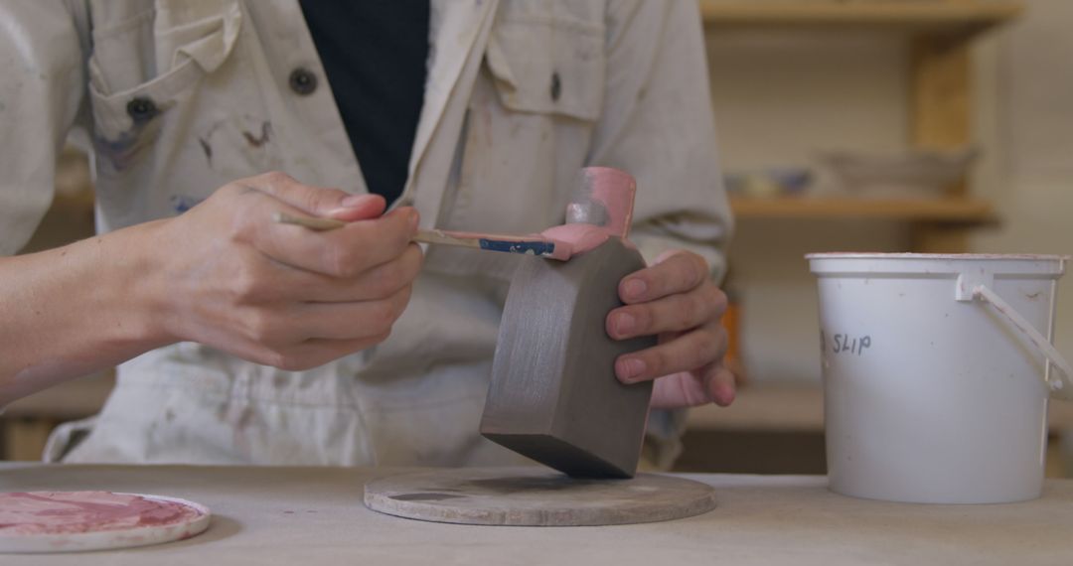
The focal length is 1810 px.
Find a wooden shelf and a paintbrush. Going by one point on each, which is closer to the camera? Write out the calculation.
Wooden shelf: pixel (866, 211), depth ≈ 191.8 cm
Paintbrush: pixel (453, 238), depth ≈ 83.1 cm
Compare the depths: 83.1 < 191.8
Answer: paintbrush
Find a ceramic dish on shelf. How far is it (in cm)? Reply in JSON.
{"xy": [898, 172], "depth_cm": 193.5}
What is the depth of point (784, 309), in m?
2.10
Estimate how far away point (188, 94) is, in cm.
107.3
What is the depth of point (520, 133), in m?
1.15
